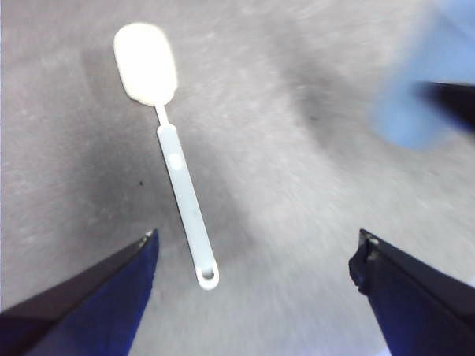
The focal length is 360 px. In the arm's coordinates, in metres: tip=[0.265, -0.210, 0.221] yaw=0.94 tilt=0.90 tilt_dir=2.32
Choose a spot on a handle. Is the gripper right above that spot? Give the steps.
Handle: pixel (205, 266)
Going straight down, the gripper lands at: (203, 321)
Gap right in the picture ≈ -0.001 m
Gap up in the picture ≈ 0.046 m
Picture right, in the arm's axes = (cos(yaw), sin(yaw)) = (cos(0.94), sin(0.94)) = (0.590, 0.808)
Picture up, in the arm's axes = (-sin(yaw), cos(yaw)) = (-0.808, 0.590)
Move = gap right · picture right + gap up · picture up = -0.001 · (0.590, 0.808) + 0.046 · (-0.808, 0.590) = (-0.038, 0.026) m
Goal = tip + move = (0.265, -0.210) + (-0.038, 0.026) = (0.227, -0.184) m
Distance to move = √((-0.038)² + 0.026²) = 0.046 m
Lined up (within 0.02 m)? 0.046 ≥ 0.02, so no
